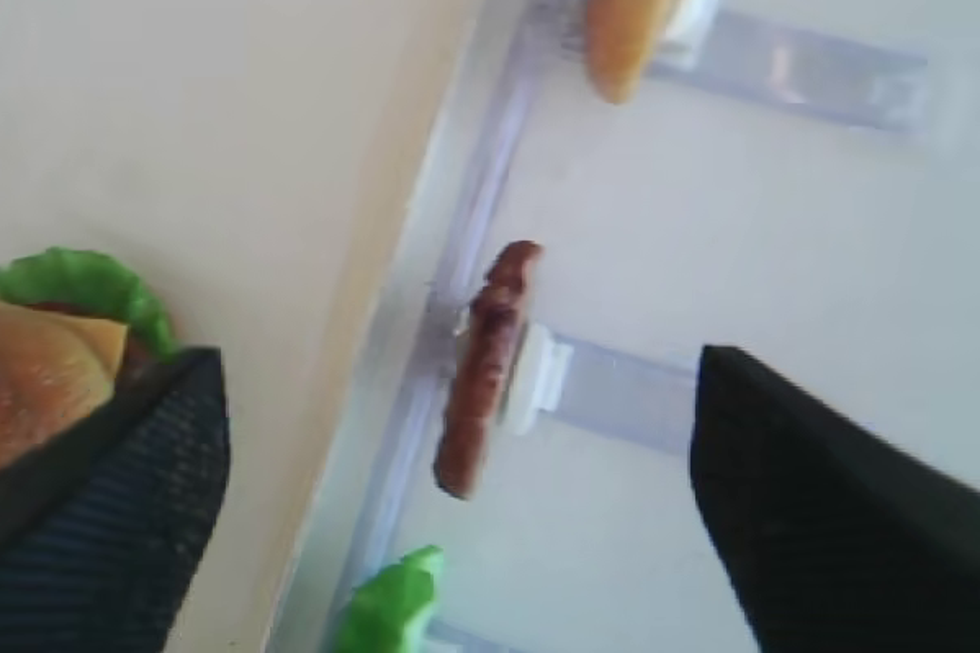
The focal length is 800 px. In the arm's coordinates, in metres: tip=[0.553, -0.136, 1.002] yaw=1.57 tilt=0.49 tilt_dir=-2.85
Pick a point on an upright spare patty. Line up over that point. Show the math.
Upright spare patty: at (481, 367)
Where the gripper would land: (517, 354)
Gap right in the image ~ -0.011 m
Gap up in the image ~ -0.003 m
Image right, in the arm's axes = (cos(yaw), sin(yaw)) = (cos(1.57), sin(1.57)) = (0.001, 1.000)
Image up, in the arm's axes = (-sin(yaw), cos(yaw)) = (-1.000, 0.001)
Move = gap right * image right + gap up * image up = -0.011 * (0.001, 1.000) + (-0.003) * (-1.000, 0.001) = (0.003, -0.011) m
Target = tip + move = (0.553, -0.136) + (0.003, -0.011) = (0.556, -0.147) m
Length of the move = sqrt(0.003**2 + (-0.011)**2) = 0.011 m
Lined up already (within 0.02 m)? 0.011 < 0.02, so yes
